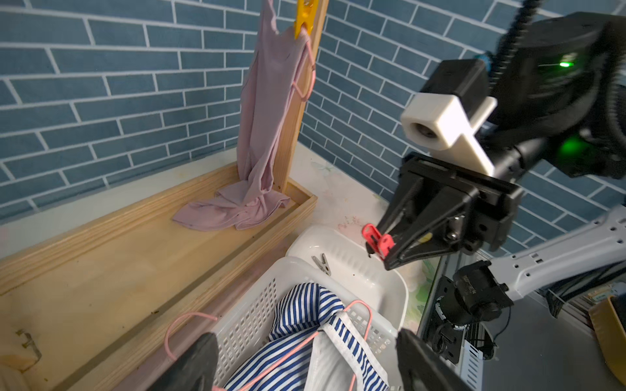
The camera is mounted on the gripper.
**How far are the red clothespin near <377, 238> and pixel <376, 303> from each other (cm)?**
34.4 cm

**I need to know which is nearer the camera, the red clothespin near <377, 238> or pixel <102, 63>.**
The red clothespin near <377, 238>

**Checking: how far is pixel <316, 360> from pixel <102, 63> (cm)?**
60.4 cm

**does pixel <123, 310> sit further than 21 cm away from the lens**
Yes

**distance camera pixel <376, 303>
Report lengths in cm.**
47.9 cm

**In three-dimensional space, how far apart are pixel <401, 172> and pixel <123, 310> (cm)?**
44.7 cm

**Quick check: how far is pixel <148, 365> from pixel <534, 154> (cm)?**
51.6 cm

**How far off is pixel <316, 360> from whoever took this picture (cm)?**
29.8 cm

